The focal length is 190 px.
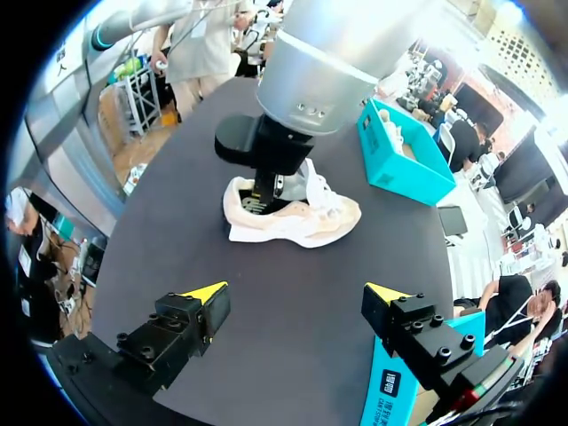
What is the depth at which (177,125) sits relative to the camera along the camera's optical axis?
1524mm

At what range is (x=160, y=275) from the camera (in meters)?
0.285

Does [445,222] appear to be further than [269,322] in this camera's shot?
Yes

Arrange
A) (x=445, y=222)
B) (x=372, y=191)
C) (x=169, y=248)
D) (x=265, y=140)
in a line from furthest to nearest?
(x=445, y=222) > (x=372, y=191) > (x=169, y=248) > (x=265, y=140)

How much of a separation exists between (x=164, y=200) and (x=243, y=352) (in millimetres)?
370

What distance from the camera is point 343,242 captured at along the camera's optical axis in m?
0.412

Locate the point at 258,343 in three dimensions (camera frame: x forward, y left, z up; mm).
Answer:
(277, 69, -224)

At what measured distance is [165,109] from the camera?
1.659 meters

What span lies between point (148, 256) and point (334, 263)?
1.307 feet

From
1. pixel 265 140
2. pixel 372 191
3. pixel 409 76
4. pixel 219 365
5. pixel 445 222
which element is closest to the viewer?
pixel 265 140

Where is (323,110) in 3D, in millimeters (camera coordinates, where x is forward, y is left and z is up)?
(132, -21, 87)

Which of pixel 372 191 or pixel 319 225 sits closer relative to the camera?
pixel 319 225

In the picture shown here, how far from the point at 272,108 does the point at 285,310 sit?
318 mm

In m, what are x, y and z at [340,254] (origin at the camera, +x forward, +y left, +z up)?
(0.397, -0.095, -0.078)

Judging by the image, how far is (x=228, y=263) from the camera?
33.5 cm

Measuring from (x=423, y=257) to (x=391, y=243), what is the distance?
0.132 meters

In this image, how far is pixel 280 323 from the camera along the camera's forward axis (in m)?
0.304

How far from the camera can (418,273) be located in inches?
16.41

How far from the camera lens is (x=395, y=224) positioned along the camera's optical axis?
47.5 cm

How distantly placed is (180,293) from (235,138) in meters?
0.291

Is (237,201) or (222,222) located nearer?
(237,201)

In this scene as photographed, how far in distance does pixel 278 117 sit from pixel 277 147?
49 mm

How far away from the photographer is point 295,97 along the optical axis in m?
0.124
